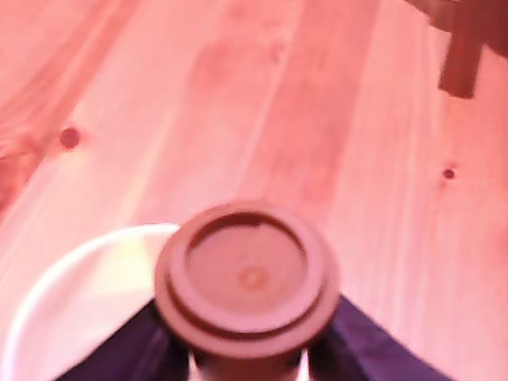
Input: Teleop here, how wide is the brown coffee capsule at 248,283 so I can set the jaws? In cm, please.
Output: Approximately 2.7 centimetres
Input: distance from camera to the brown coffee capsule at 248,283? In cm, please.
Output: Approximately 10.5 centimetres
